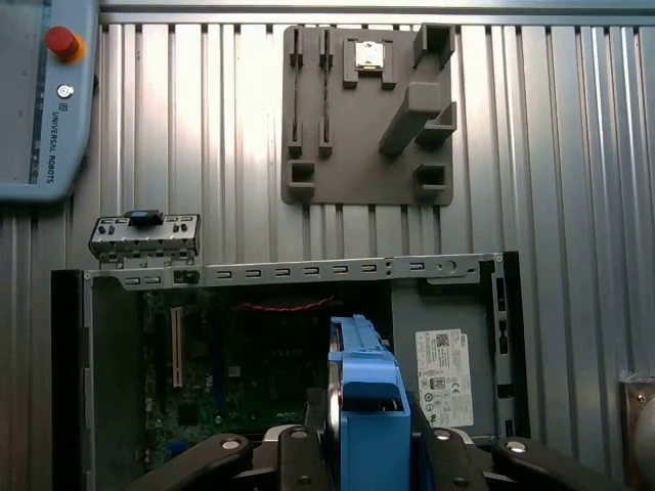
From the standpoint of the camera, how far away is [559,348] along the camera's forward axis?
19.26 inches

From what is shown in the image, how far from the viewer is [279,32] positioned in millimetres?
499

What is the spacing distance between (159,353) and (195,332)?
0.046m

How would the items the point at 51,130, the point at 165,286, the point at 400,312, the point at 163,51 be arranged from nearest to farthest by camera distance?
1. the point at 165,286
2. the point at 400,312
3. the point at 51,130
4. the point at 163,51

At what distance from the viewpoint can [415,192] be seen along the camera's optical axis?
48.5 centimetres

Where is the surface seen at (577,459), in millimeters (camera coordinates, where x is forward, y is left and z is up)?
(482, -301, -252)

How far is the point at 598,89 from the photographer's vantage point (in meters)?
0.518

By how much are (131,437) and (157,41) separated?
1.483ft

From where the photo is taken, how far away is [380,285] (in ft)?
1.202

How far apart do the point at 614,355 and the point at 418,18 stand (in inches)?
19.11

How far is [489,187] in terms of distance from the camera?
50.0 cm

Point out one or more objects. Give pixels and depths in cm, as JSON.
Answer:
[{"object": "grey power-supply box", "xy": [444, 359], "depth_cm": 32.5}]

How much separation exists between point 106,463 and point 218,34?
0.474 m

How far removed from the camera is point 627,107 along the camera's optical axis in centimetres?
51.7

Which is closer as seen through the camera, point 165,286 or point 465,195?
point 165,286

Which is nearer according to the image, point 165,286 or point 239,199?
point 165,286

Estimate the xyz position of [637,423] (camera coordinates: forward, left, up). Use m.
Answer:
(0.479, -0.370, -0.207)

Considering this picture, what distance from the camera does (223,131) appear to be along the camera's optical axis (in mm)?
488
